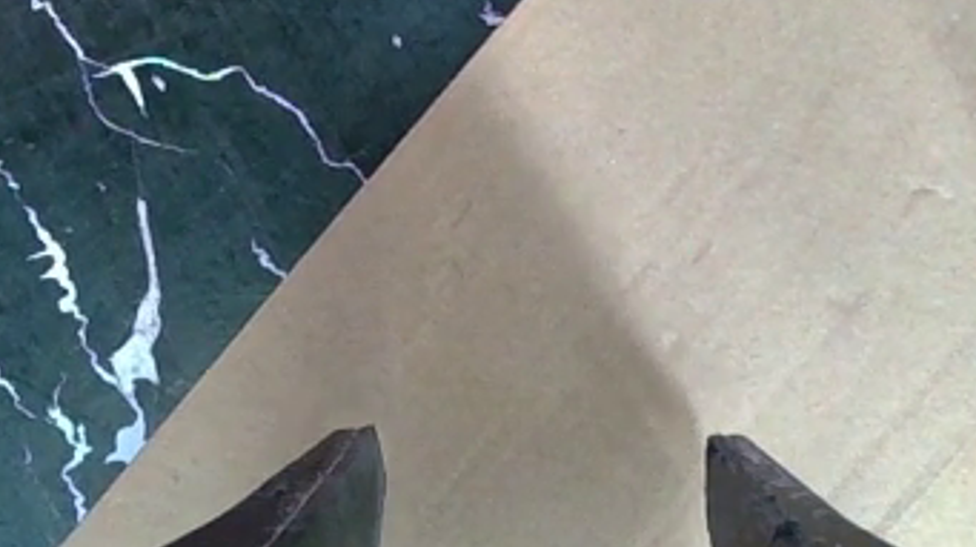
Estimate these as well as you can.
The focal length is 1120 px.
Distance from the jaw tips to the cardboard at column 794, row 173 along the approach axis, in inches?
Approximately 1.4 in
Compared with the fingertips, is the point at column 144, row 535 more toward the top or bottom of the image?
Bottom
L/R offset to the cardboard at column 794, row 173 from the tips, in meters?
0.036 m right
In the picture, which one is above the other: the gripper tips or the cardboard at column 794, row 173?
The cardboard at column 794, row 173
